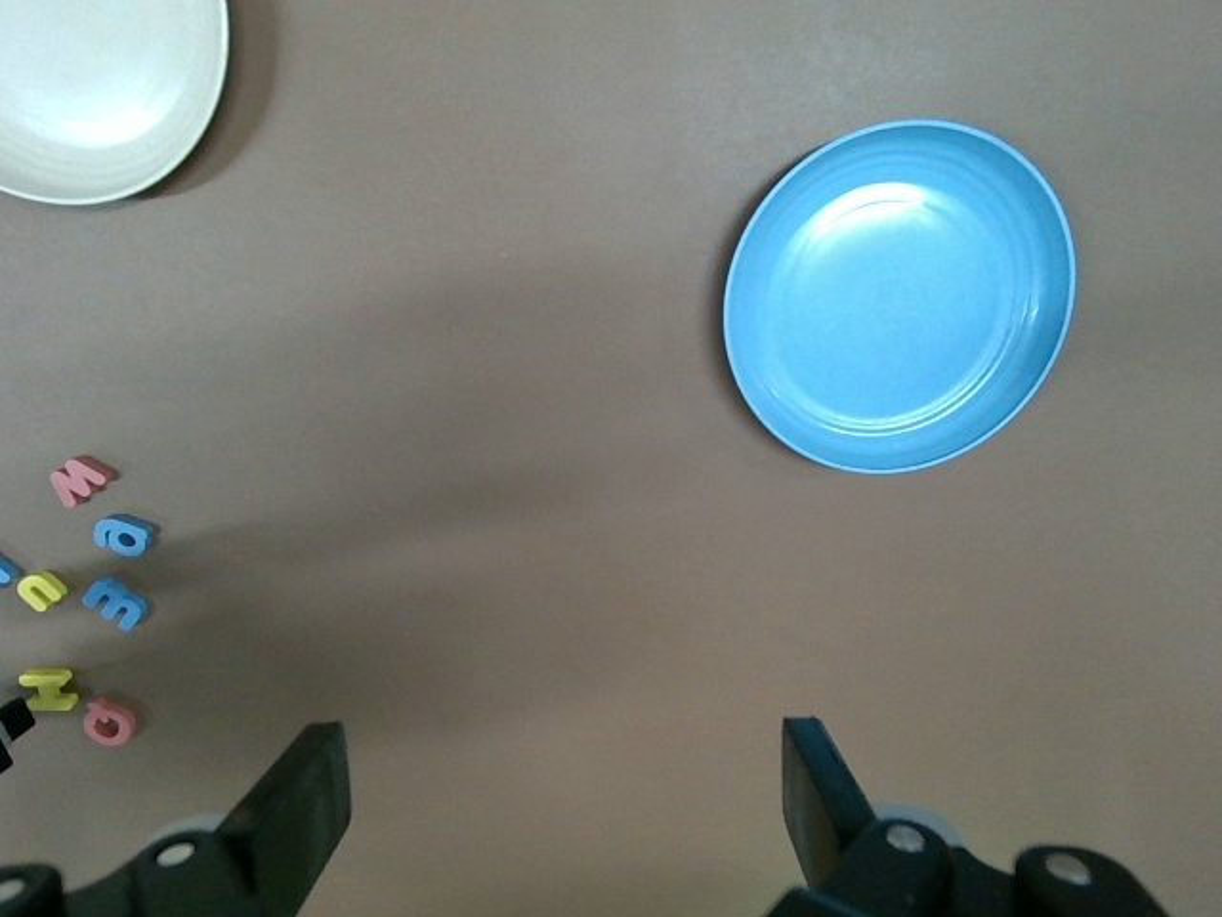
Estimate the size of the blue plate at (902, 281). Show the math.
Physical size ≈ 19.7 cm
Edge pixels: (768, 426), (1030, 164)
Size in the image = √((1030 − 768)² + (426 − 164)²) = 371 px
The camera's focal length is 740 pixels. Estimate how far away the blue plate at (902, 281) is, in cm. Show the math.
Depth = focal length × physical size ÷ size in the image = 740 × 19.7 ÷ 371 = 39.3 cm
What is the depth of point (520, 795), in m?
0.56
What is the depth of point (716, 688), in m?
0.53
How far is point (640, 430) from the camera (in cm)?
46.4
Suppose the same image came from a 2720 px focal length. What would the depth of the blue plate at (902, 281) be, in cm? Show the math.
Depth = focal length × physical size ÷ size in the image = 2720 × 19.7 ÷ 371 = 144.4 cm
